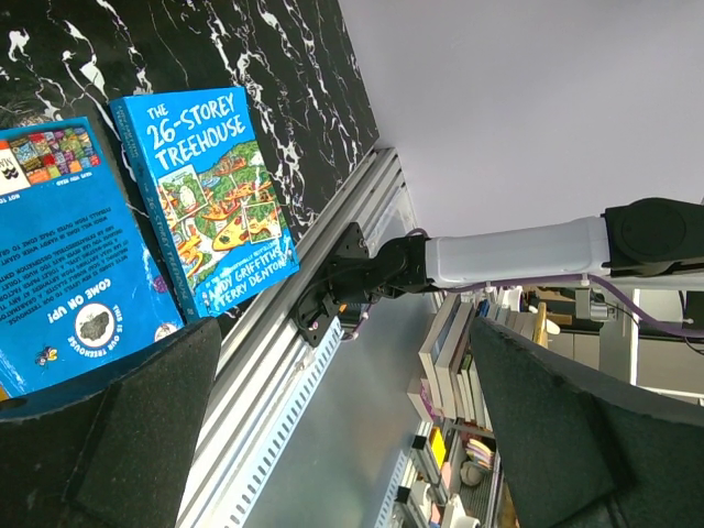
**Question:** Along the camera axes (x right, y down, z forward), how far is the Treehouse paperback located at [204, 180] from the camera in each direction? Give signed values in inches.
**Answer:** -5.3, -3.1, 15.2

